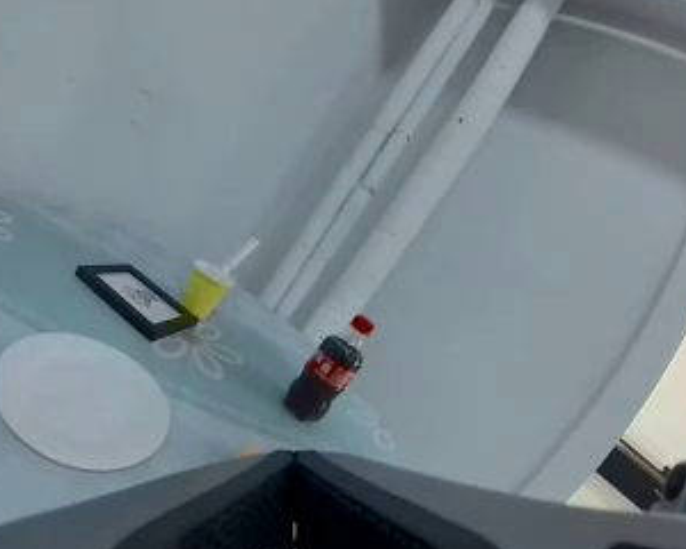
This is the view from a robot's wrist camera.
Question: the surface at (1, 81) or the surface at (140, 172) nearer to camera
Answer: surface at (1, 81)

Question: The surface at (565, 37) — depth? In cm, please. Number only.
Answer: 86.9

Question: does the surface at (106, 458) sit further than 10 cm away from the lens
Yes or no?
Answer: Yes

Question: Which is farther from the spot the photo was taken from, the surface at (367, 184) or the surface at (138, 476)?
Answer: surface at (367, 184)

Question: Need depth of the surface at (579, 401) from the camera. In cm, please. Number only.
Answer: 68.2

